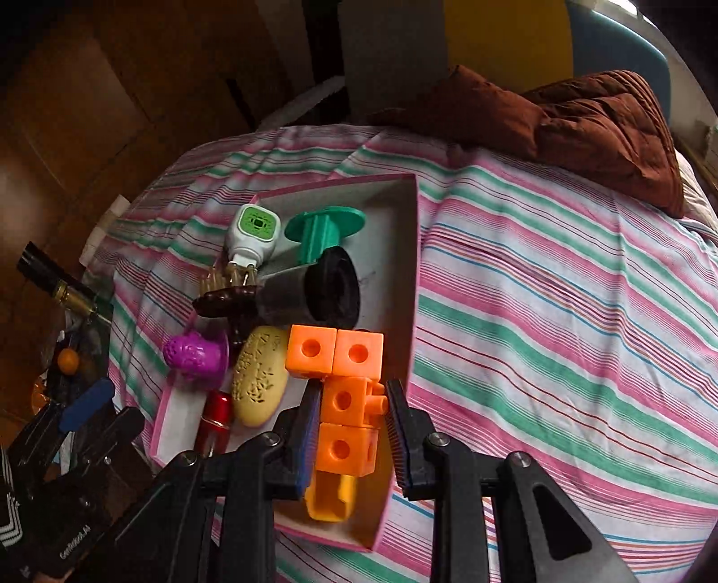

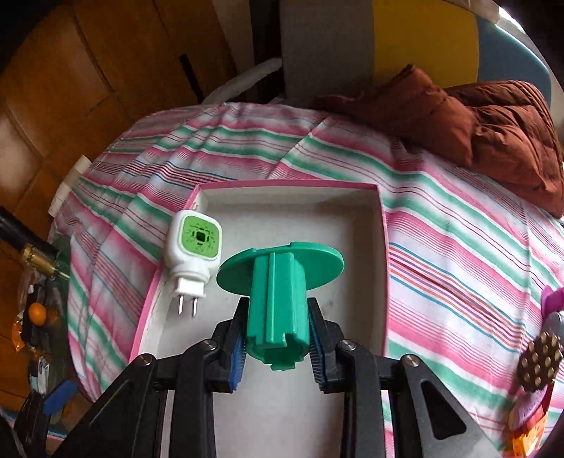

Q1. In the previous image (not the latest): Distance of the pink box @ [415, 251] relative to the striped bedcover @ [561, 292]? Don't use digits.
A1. One hundred thirty-two millimetres

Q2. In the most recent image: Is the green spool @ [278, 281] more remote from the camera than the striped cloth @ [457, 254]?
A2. No

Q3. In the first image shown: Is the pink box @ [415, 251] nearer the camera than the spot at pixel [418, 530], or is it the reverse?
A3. The spot at pixel [418, 530]

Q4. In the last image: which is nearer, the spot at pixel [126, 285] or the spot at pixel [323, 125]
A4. The spot at pixel [126, 285]

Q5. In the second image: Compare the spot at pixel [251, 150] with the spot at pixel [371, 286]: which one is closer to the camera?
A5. The spot at pixel [371, 286]

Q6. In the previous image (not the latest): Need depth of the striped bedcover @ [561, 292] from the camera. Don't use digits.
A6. One hundred eighty-two millimetres

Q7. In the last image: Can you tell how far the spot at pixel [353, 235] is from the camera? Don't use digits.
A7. One hundred eighty-six millimetres

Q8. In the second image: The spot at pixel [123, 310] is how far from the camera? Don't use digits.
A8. Two hundred two millimetres

